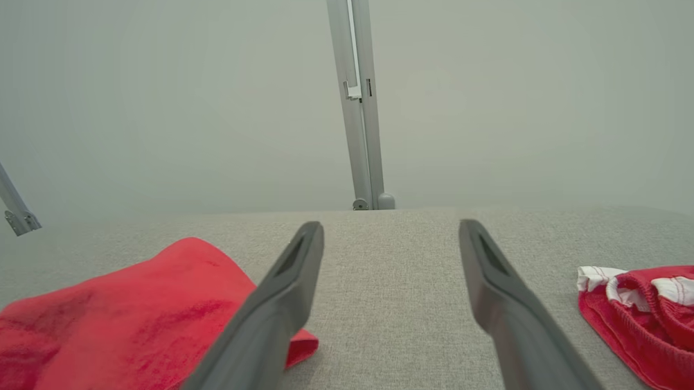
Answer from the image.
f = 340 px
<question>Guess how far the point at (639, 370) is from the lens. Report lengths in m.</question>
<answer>0.213 m or so.</answer>
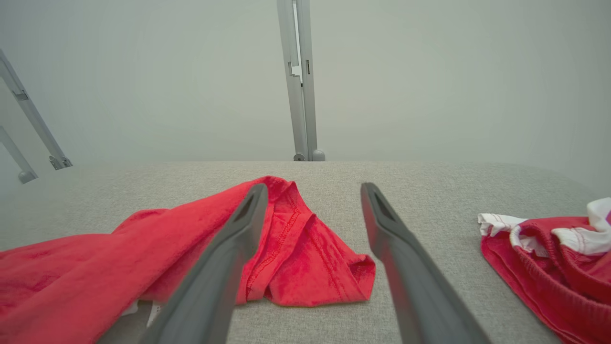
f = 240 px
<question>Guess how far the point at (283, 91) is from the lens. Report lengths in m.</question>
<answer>0.652 m or so.</answer>
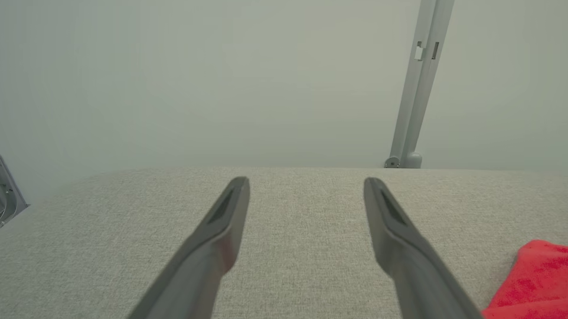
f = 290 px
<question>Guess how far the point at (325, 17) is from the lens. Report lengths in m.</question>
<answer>0.561 m or so.</answer>
